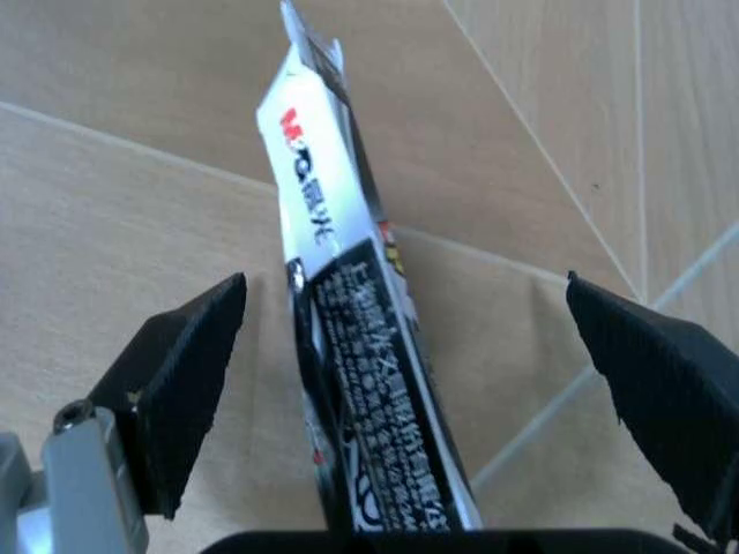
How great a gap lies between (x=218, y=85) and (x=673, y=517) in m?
0.21

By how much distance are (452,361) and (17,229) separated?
0.17 meters

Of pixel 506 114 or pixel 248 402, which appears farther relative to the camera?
pixel 506 114

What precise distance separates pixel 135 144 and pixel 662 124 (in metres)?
0.23

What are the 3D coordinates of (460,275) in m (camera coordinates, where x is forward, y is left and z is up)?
(0.144, -0.037, 0.001)

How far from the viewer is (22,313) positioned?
0.437 ft

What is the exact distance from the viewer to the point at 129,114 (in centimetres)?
15.5

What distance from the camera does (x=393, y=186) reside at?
15.2 cm

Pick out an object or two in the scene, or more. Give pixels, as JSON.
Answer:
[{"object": "wrapper", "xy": [359, 382]}]

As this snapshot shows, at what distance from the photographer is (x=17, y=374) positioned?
5.03 inches

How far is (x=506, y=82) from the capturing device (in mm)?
167

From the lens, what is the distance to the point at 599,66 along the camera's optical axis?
17.2 centimetres

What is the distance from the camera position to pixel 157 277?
0.14m

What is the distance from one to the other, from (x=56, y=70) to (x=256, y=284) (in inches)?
4.69

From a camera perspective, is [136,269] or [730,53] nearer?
[136,269]

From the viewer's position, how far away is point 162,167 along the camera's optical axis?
15.0 cm

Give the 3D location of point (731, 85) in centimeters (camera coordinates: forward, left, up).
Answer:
(17.3, -17.3, 6.8)
